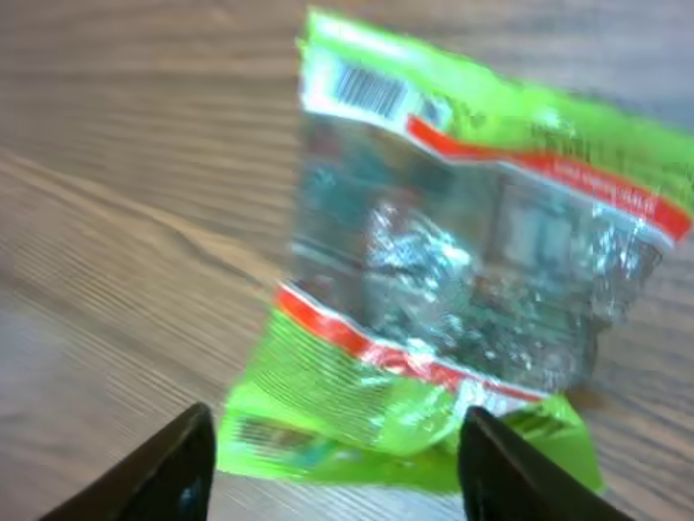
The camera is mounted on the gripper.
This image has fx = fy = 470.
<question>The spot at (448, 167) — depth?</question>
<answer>162 millimetres</answer>
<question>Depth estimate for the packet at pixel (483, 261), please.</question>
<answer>159 millimetres</answer>
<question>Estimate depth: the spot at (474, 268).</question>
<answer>160 millimetres</answer>
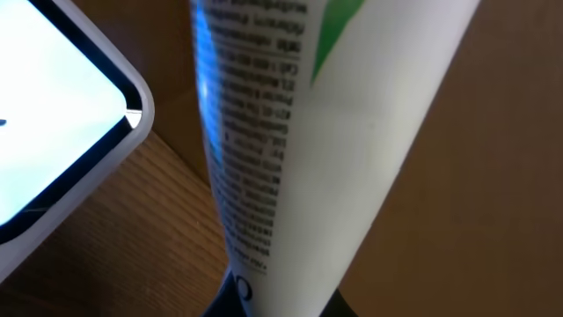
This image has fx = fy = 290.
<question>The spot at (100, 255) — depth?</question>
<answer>183 millimetres</answer>
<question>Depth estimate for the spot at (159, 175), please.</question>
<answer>233 millimetres</answer>
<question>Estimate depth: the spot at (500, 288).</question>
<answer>276 millimetres</answer>
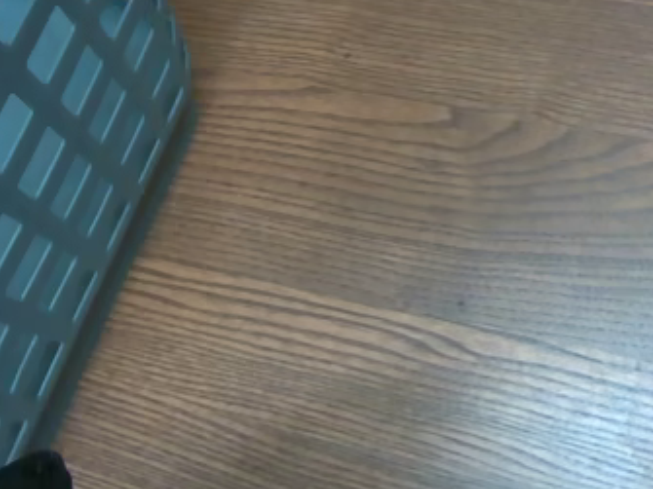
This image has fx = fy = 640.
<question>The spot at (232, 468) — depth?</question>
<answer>316 millimetres</answer>
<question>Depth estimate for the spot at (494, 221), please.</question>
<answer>331 millimetres</answer>
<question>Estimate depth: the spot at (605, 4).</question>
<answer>364 millimetres</answer>
